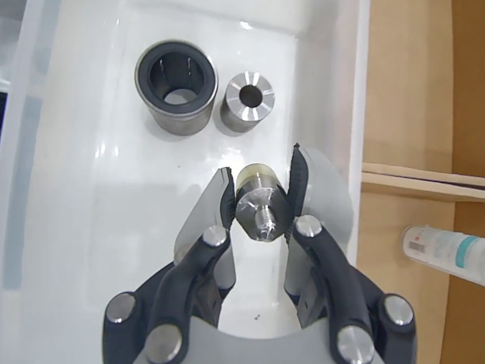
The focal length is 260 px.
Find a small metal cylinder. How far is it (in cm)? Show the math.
Pixel: (250, 95)
Endpoints: (228, 84), (262, 119)
Size in the image = sqrt((262 - 228)^2 + (119 - 84)^2) = 49 px
True size ≈ 3.6 cm
Depth = focal length * true size / size in the image = 260 * 3.6 / 49 = 19.1 cm
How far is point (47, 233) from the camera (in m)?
0.195
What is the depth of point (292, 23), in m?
0.248
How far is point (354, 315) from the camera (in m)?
0.063
